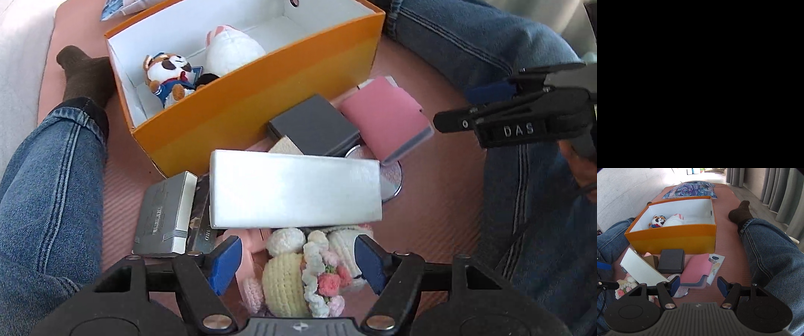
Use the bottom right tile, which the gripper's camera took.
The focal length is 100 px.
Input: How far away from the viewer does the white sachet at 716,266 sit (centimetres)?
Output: The scene depth at the white sachet at 716,266 is 27.3 centimeters.
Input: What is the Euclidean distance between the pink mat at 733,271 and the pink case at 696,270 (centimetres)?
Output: In the real scene, the pink mat at 733,271 and the pink case at 696,270 are separated by 11.6 centimeters, point to point.
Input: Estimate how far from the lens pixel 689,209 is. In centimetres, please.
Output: From where the picture was taken, pixel 689,209 is about 40.4 centimeters away.
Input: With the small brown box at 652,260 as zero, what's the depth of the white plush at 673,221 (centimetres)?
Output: From the viewpoint, the white plush at 673,221 is farther than the small brown box at 652,260 by approximately 7.0 centimeters.
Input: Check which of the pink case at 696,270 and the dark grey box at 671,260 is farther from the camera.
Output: Of the pink case at 696,270 and the dark grey box at 671,260, the more distant from the viewpoint is the dark grey box.
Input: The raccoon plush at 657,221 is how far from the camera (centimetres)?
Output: The depth of the raccoon plush at 657,221 is 37.0 centimeters.
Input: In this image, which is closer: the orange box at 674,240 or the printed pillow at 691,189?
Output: Between the orange box at 674,240 and the printed pillow at 691,189, the one that comes first in depth is the orange box.
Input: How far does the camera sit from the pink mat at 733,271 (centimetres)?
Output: The distance between the lens and the pink mat at 733,271 is 27.6 centimeters.
